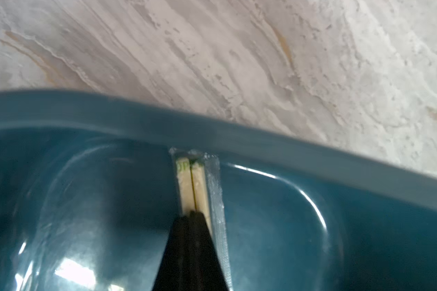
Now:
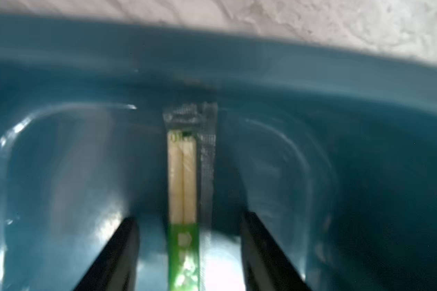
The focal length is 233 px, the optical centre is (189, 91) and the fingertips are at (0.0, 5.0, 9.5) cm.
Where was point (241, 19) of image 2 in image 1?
[283, 86]
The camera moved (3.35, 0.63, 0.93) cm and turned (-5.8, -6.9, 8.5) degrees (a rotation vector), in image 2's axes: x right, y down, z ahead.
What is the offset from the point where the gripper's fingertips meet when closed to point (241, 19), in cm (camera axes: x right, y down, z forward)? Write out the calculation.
Same point in image 1: (283, 86)
Lens distortion: small
Corrected for the turn = (283, 86) rotated by (5.8, 6.9, -8.5) degrees = (315, 44)
Shift in x = 315 - 241 = 74 px
Pixels from centre = 315 - 189 = 126 px
Depth = (focal length * move right - pixels from centre * move ahead) / shift = (233 * 3.35 - 126 * 0.93) / 74 = (780.55 - 117.18) / 74 = 663.37 / 74 = 9.0 cm
Right of the camera ~ 2.0 cm
Down from the camera ~ -2.6 cm
Offset = (right, down, depth) - fingertips = (2.0, -2.6, 9.0) - (0.0, 5.0, 9.5) = (2.0, -7.6, -0.5) cm
Between the fingers? no
